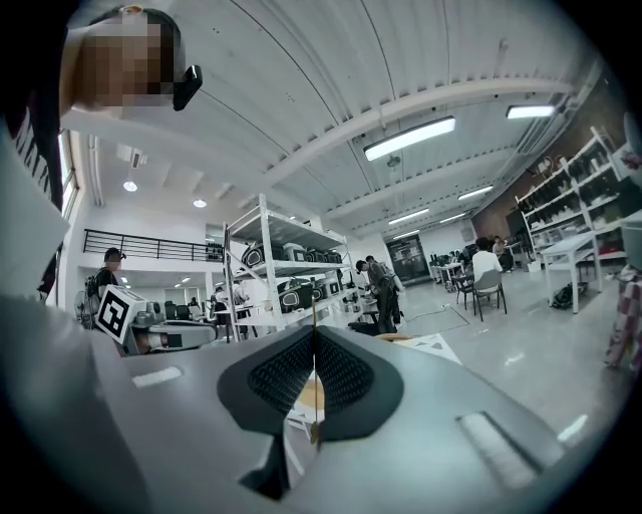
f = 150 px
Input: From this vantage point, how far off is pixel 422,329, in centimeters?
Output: The camera is 217.8 centimeters from pixel 422,329.
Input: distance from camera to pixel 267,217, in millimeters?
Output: About 1120 millimeters.
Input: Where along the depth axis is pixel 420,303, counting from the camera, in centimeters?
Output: Estimated at 355.6 centimeters.
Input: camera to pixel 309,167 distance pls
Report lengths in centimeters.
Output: I'd estimate 210.5 centimeters.
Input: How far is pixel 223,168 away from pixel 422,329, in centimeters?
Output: Looks like 380.5 centimeters.
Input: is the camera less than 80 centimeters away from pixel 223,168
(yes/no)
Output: No.
